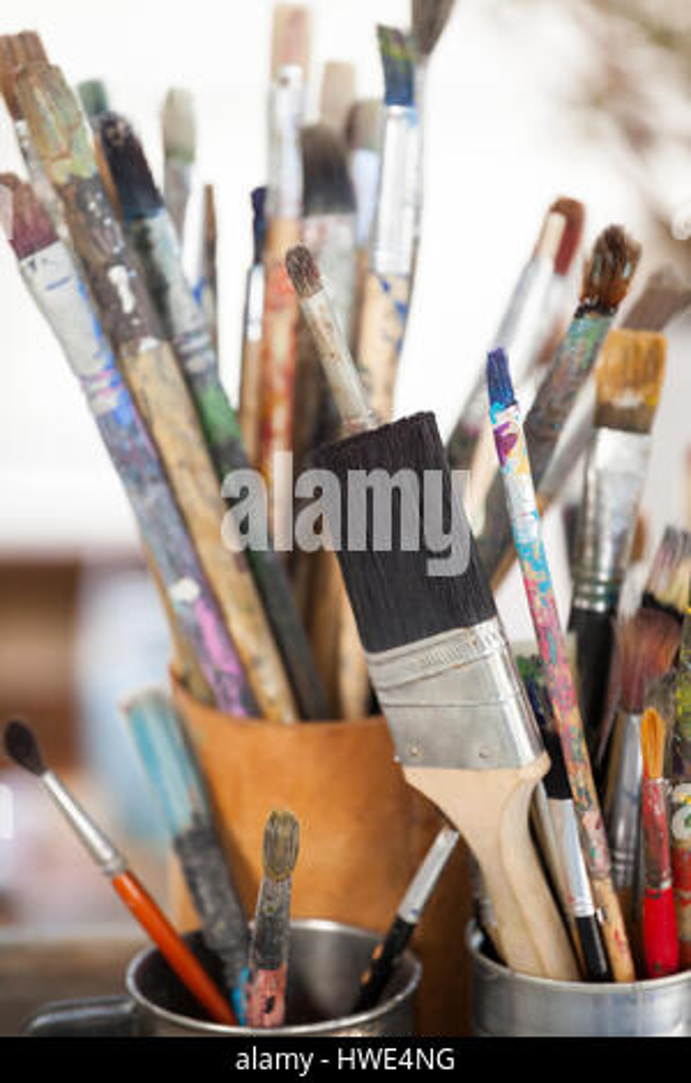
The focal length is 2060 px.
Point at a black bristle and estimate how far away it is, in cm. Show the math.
Pixel: (397, 570)
Opposite edges: (385, 425), (424, 637)
Size in pixels = sqrt((424 - 385)^2 + (637 - 425)^2) = 216 px
Actual size ≈ 6.0 cm
Distance = focal length * actual size / size in pixels = 2060 * 6.0 / 216 = 57.2 cm
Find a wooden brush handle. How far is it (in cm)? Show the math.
Pixel: (505, 860)
Opposite edges: (468, 770), (560, 980)
Size in pixels = sqrt((560 - 468)^2 + (980 - 770)^2) = 229 px
Actual size ≈ 6.6 cm
Distance = focal length * actual size / size in pixels = 2060 * 6.6 / 229 = 59.4 cm
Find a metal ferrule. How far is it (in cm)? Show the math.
Pixel: (609, 517)
Opposite edges: (593, 611), (620, 432)
Size in pixels = sqrt((620 - 593)^2 + (611 - 432)^2) = 181 px
Actual size ≈ 5.7 cm
Distance = focal length * actual size / size in pixels = 2060 * 5.7 / 181 = 64.9 cm
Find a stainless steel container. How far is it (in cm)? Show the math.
Pixel: (305, 1012)
Opposite edges: (28, 1021), (420, 975)
Size in pixels = sqrt((420 - 28)^2 + (1021 - 975)^2) = 395 px
Actual size ≈ 12.3 cm
Distance = focal length * actual size / size in pixels = 2060 * 12.3 / 395 = 64.1 cm
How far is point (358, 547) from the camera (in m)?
0.578
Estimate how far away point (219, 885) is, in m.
0.659
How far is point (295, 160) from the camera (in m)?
0.689
